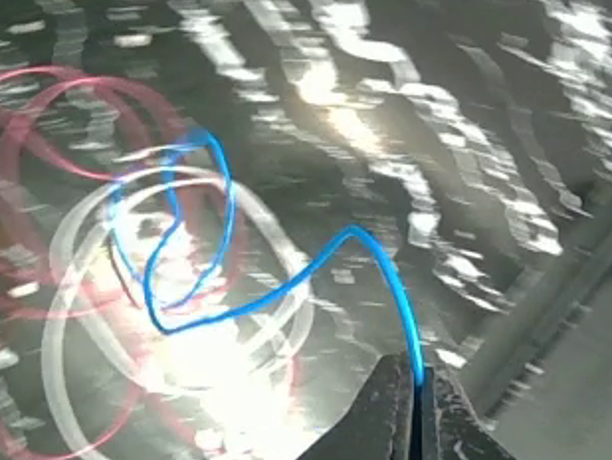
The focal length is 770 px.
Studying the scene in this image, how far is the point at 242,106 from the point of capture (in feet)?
1.428

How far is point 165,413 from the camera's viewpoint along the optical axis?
406 millimetres

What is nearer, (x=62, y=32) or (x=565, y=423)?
(x=62, y=32)

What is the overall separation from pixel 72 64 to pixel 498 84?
25.5 cm

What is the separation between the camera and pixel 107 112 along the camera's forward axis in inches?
16.15

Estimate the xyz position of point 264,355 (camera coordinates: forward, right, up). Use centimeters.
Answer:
(42.6, -2.1, -6.9)

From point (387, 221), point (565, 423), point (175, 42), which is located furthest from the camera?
point (565, 423)

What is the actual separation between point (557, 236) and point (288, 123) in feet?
0.651

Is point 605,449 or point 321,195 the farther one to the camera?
point 605,449

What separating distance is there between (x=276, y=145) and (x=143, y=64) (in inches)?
3.11

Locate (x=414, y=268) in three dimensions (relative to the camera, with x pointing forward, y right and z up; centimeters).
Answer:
(46.3, 6.6, -2.3)

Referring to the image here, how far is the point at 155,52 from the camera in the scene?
42.1cm

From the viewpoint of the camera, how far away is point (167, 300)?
41.2 cm

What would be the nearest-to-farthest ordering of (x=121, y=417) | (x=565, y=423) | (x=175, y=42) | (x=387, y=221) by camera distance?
(x=121, y=417) < (x=175, y=42) < (x=387, y=221) < (x=565, y=423)

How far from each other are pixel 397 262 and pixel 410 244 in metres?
0.014

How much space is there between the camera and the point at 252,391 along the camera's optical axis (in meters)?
0.422

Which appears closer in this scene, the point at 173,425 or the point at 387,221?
the point at 173,425

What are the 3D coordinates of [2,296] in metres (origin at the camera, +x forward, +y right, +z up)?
(0.386, -0.140, -0.032)

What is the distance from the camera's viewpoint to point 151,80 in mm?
420

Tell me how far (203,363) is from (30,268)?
0.095 metres

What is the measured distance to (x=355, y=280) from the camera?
1.473 feet

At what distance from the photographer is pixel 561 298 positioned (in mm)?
502

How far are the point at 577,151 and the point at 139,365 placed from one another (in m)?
0.317
